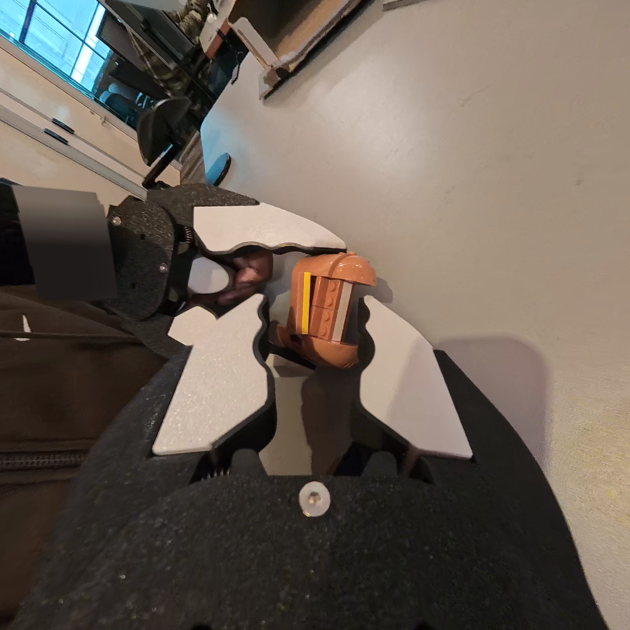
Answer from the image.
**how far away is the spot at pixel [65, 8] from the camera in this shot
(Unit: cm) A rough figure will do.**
345 cm

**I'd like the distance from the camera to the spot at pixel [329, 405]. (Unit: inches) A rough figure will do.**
7 in

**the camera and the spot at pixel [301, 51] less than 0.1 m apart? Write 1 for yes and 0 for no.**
0

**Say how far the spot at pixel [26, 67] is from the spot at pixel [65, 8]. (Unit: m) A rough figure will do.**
1.85 m

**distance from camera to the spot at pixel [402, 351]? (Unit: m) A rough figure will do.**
0.09 m

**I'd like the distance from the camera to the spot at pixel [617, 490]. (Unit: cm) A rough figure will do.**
9 cm

